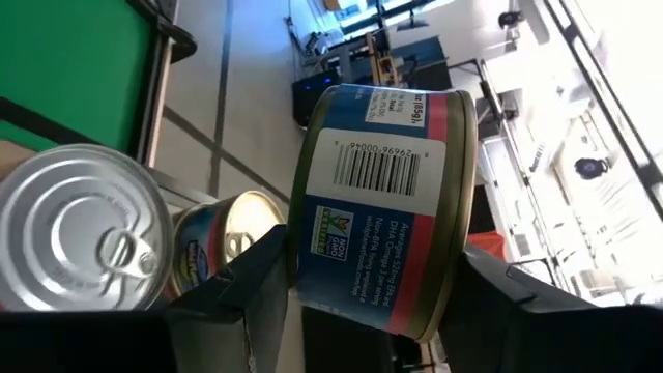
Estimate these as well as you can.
- If someone looks at this photo as it is, which side, right or left, should they search for the pull-tab lid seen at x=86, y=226?
- left
- As seen from the camera, a string stretched from the gripper to the pull-tab lid would run in which direction, right or left?
- left
